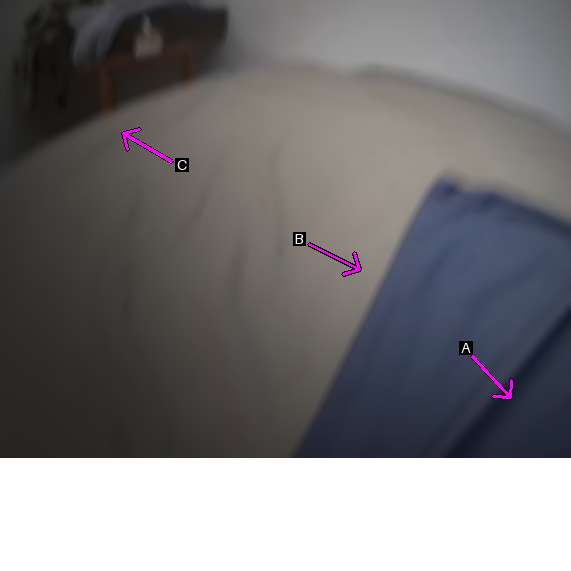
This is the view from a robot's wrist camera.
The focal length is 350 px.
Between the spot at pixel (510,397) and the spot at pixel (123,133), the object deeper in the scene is the spot at pixel (123,133).
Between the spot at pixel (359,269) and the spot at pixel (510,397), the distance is eighteen centimetres.
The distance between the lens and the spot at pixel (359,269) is thirty-four centimetres.
